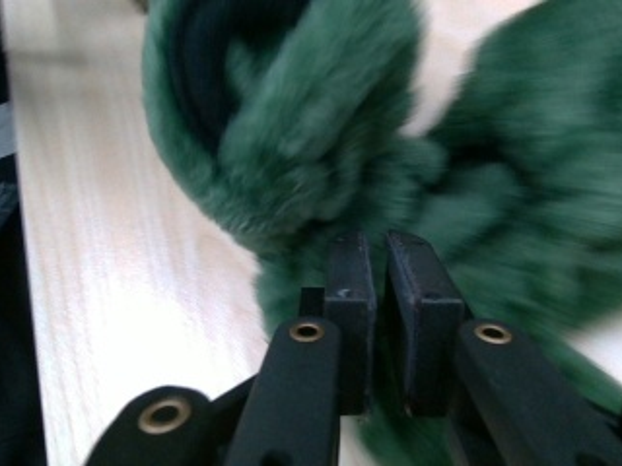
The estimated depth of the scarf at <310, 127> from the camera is 81 millimeters.
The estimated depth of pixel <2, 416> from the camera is 222 millimeters.
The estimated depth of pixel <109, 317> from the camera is 158 millimeters.
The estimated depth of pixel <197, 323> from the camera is 150 millimeters.
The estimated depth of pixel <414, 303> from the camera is 72 millimeters.
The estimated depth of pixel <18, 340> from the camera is 247 millimeters.
